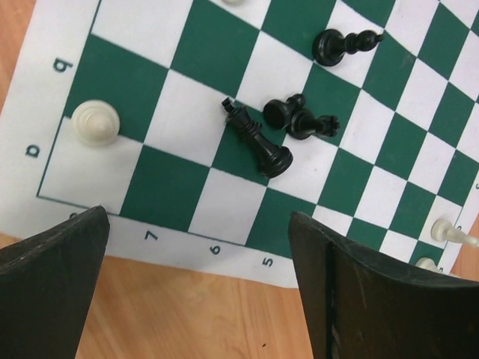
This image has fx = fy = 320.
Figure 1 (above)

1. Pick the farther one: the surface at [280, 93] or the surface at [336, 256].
That would be the surface at [280, 93].
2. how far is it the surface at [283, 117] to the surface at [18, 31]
Roughly 123 millimetres in a straight line.
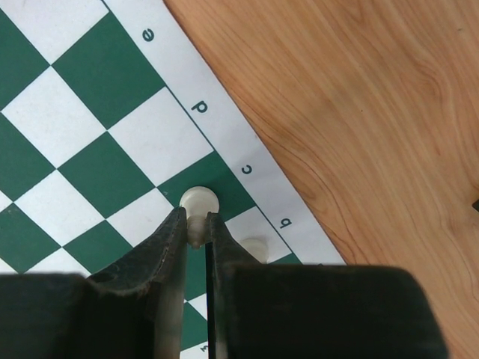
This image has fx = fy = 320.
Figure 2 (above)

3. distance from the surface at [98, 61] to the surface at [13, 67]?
Around 40 millimetres, point to point.
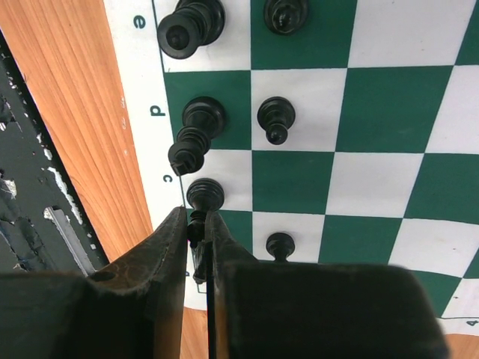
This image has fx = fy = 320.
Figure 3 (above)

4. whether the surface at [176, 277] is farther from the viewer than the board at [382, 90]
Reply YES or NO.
NO.
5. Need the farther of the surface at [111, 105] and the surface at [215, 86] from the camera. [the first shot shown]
Looks like the surface at [215, 86].
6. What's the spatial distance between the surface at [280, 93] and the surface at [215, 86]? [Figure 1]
I get 38 millimetres.
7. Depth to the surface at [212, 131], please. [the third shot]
About 136 millimetres.
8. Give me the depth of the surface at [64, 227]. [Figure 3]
Its depth is about 196 millimetres.
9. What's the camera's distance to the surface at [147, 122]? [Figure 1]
Close to 147 millimetres.
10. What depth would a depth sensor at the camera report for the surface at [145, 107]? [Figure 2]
Roughly 144 millimetres.
